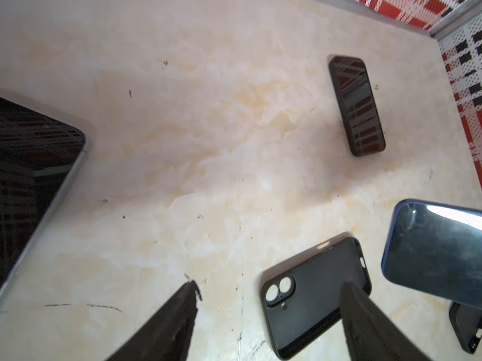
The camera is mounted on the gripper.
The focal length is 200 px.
Would shifting the gripper slightly leftward, as seen by the camera, bring it nearer to the blue phone near (470, 262)? No
In the camera's view, which way, left or right, should the blue phone near (470, 262) be pushed to move it toward the gripper? Left
